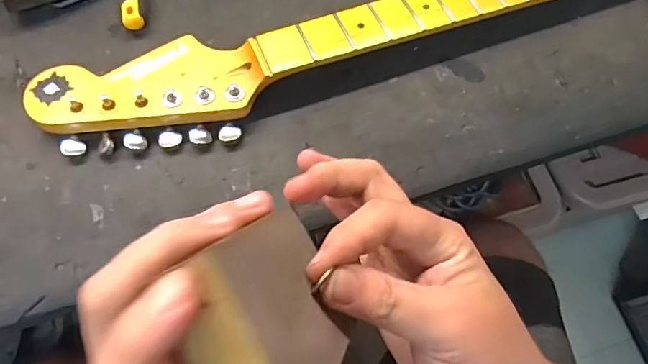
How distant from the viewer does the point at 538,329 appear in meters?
0.562

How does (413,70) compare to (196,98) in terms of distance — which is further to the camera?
(413,70)

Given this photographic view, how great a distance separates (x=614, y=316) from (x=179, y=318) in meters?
1.251

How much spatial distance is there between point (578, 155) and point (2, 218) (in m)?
0.819

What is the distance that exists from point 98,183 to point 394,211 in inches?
9.56

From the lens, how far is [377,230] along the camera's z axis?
0.772 feet

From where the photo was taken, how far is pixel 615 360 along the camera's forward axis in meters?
1.157

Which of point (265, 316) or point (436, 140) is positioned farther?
point (436, 140)

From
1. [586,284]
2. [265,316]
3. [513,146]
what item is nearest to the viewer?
[265,316]

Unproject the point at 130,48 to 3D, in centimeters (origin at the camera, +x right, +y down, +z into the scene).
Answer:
(-17.1, -11.9, 42.1)

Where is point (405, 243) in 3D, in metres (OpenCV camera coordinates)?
(0.040, 0.030, 0.246)

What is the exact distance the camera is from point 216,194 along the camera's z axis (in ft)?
1.226

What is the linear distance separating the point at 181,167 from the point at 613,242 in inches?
44.09

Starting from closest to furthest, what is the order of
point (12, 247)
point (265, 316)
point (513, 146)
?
1. point (265, 316)
2. point (12, 247)
3. point (513, 146)

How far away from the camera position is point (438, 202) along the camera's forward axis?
75.8 cm

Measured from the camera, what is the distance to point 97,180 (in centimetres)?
37.2

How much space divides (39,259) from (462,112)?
0.343m

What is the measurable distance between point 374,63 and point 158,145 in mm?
191

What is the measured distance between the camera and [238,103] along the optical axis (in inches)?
14.80

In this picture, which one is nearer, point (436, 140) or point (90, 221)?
point (90, 221)

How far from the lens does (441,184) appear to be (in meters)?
0.391

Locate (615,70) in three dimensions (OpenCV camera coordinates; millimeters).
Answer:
(262, -101, 435)

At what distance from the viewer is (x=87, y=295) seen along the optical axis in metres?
0.181
